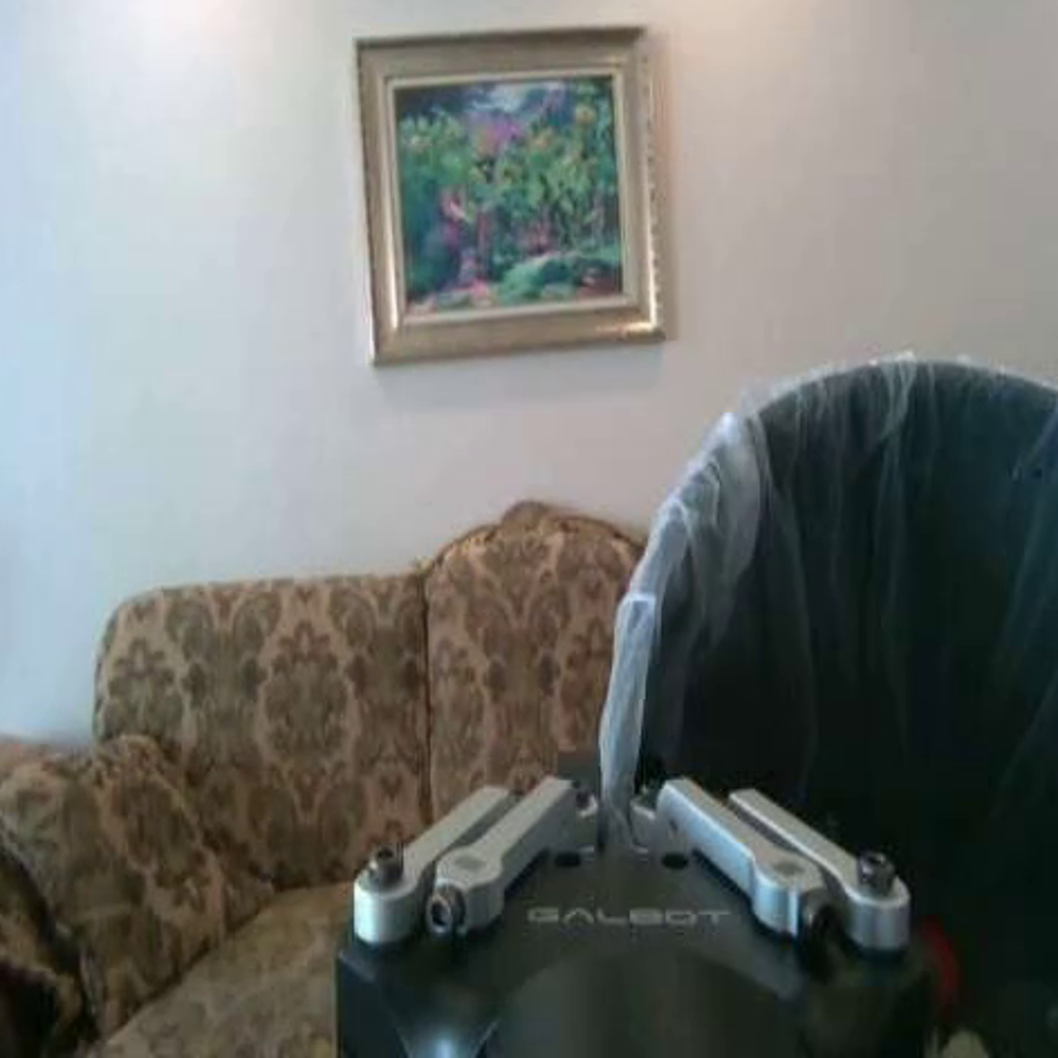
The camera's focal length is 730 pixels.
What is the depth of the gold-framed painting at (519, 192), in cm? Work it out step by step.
Real span ~ 76.9 cm
Edge pixels: (369, 201), (655, 185)
Apparent span = sqrt((655 - 369)**2 + (201 - 185)**2) = 286 px
Depth = focal length * real span / apparent span = 730 * 76.9 / 286 = 196.3 cm
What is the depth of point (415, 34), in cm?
193.2
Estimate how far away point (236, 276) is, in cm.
192.4
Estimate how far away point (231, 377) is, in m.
1.921
